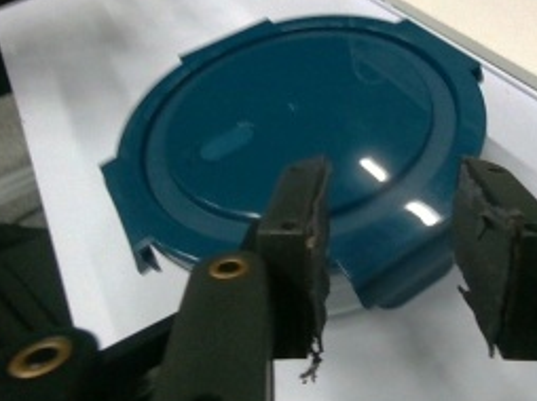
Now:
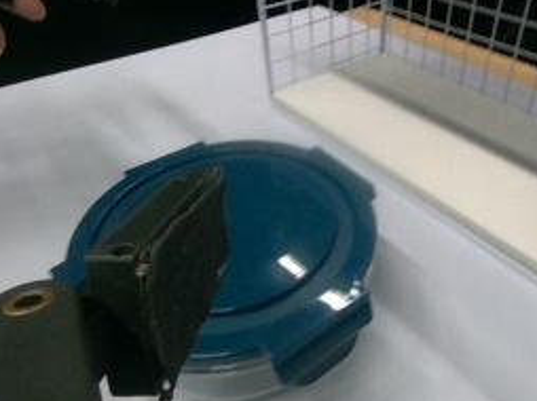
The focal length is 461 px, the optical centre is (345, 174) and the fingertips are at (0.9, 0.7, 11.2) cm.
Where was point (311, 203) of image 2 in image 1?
[401, 93]
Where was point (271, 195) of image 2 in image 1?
[350, 78]
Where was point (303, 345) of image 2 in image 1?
[386, 266]
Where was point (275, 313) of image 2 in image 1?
[355, 222]
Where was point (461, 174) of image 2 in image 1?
out of view
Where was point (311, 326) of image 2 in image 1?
[399, 241]
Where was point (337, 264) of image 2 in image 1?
[433, 163]
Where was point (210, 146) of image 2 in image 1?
[277, 24]
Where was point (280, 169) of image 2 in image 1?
[360, 51]
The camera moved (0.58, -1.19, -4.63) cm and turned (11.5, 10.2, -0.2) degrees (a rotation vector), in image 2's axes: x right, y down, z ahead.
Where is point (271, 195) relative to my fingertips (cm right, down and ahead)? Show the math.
Same point in image 1: (350, 78)
Lens distortion: small
With the camera's turn undone = (350, 78) rotated by (-11.5, -10.2, 0.2) degrees = (268, 171)
Shift in y = 171 − 195 = -24 px
Pixels from centre = 171 − 174 = -3 px
Depth = (focal length × move down − pixels from centre × move ahead) ÷ shift = (461 × (-1.19) − (-3) × (-4.63)) ÷ (-24) = (-548.59 − 13.89) ÷ (-24) = -562.48 ÷ (-24) = 23.4 cm
Right of the camera = (x − centre x) × depth ÷ focal length = (271 − 345) × 23.4 ÷ 461 = -3.8 cm
Down from the camera = (y − centre y) × depth ÷ focal length = (195 − 174) × 23.4 ÷ 461 = 1.1 cm
From the fingertips = (right, down, depth) − fingertips = (-3.8, 1.1, 23.4) − (0.9, 0.7, 11.2) = (-4.7, 0.4, 12.2) cm
Would closing now pinch that exact spot? no
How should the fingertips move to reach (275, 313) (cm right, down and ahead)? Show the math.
Same point in image 1: (355, 222)
Lens distortion: small
With the camera's turn undone = (355, 222) rotated by (-11.5, -10.2, 0.2) degrees = (270, 320)
Shift in y = 320 − 313 = 7 px, too small to triangulate
Depth ≈ 18.5 cm
Right of the camera = (x − centre x) × depth ÷ focal length = (275 − 345) × 18.5 ÷ 461 = -2.8 cm
Down from the camera = (y − centre y) × depth ÷ focal length = (313 − 174) × 18.5 ÷ 461 = 5.6 cm
From the fingertips = (right, down, depth) − fingertips = (-2.8, 5.6, 18.5) − (0.9, 0.7, 11.2) = (-3.7, 4.9, 7.3) cm
Would closing now pinch that exact spot? no
